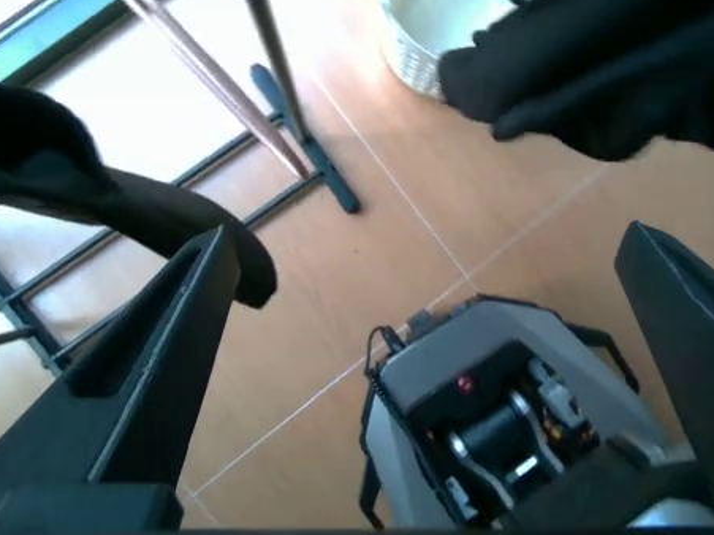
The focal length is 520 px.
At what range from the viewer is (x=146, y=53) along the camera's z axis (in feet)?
4.05

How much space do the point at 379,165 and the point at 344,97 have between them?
185 millimetres

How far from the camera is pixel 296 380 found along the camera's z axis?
124.6cm

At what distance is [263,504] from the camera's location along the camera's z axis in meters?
1.24

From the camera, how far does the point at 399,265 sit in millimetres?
1242

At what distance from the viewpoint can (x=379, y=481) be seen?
101.2 cm

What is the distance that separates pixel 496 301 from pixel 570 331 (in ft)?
0.53

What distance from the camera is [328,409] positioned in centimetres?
124.5

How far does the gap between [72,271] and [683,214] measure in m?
1.49

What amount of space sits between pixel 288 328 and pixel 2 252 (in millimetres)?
687

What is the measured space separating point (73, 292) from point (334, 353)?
0.63 metres

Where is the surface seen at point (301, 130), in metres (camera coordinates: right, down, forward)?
(-0.120, -0.303, 1.138)

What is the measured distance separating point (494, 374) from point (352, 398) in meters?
0.40

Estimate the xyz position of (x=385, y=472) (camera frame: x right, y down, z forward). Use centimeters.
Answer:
(5.7, 39.7, 99.2)

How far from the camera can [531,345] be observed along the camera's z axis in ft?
3.18

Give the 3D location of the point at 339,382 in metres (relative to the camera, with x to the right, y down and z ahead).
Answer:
(-0.040, 0.276, 1.245)

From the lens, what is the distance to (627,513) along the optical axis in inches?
15.20

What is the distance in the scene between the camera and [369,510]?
102.6cm
